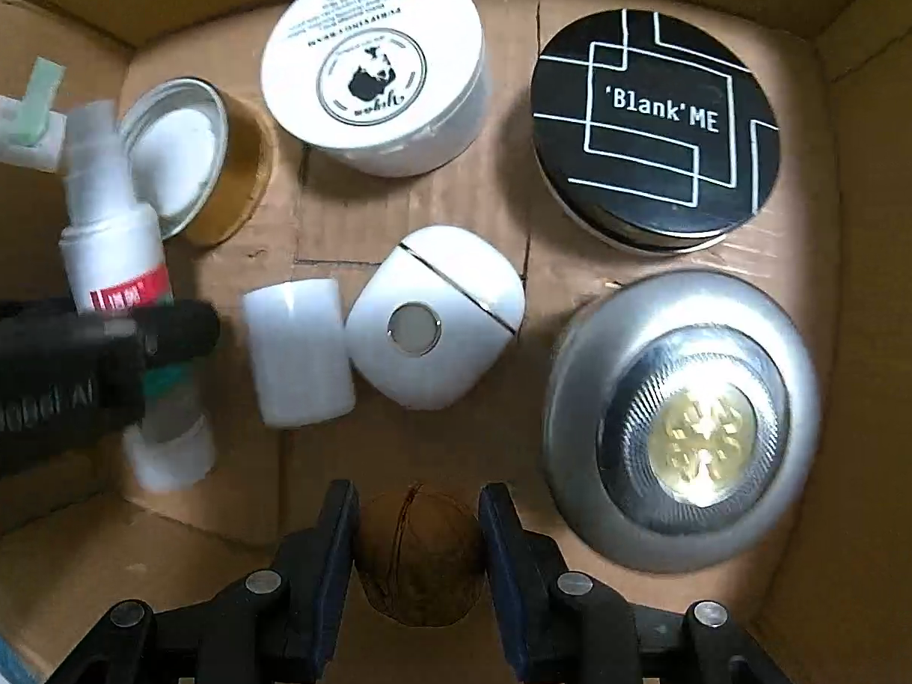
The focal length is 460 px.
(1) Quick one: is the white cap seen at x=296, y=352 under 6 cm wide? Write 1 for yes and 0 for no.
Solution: 1
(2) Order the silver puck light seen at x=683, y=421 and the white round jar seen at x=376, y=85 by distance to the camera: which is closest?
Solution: the silver puck light
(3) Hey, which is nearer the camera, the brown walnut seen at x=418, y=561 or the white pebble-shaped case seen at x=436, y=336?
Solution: the brown walnut
